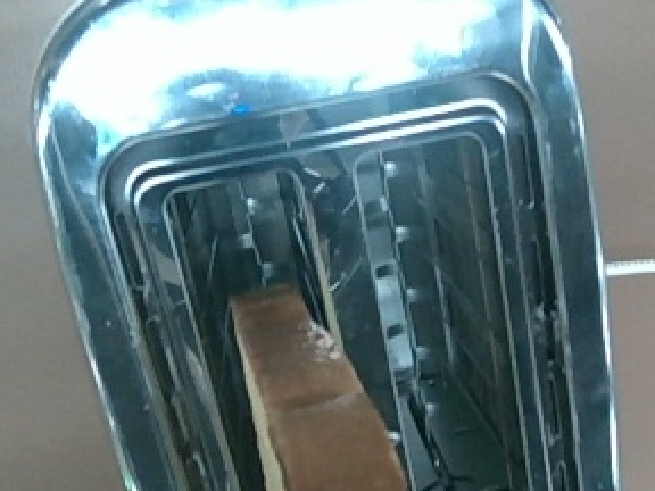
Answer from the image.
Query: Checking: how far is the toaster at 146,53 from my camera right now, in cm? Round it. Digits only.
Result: 23
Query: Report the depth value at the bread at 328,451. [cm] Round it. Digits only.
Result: 15
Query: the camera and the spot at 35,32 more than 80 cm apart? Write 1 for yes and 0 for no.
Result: 0
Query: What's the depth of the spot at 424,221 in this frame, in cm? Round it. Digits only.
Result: 34
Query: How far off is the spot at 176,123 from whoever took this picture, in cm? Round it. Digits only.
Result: 24
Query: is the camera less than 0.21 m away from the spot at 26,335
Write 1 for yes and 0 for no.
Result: 0
